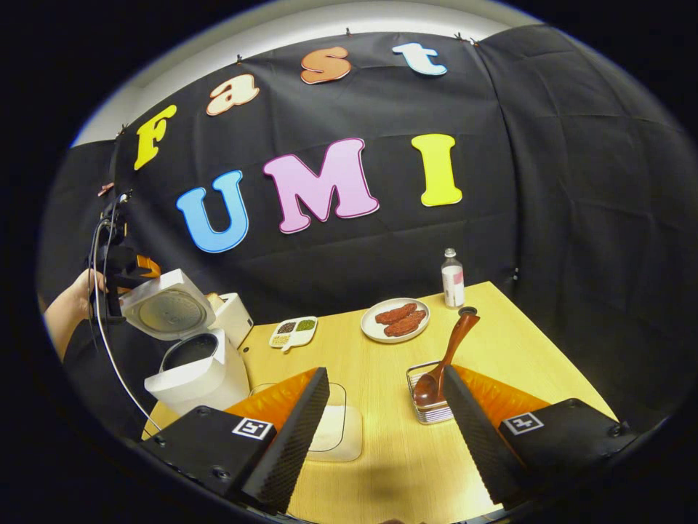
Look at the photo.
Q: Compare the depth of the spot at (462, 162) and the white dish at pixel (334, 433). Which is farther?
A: spot at (462, 162)
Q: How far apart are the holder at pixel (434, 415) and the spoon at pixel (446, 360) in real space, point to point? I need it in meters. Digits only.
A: 0.11
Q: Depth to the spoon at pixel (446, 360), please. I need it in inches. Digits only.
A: 12
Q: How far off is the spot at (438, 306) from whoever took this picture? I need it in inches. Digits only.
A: 25
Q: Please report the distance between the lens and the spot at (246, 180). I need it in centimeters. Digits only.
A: 73
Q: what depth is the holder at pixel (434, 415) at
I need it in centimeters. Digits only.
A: 27
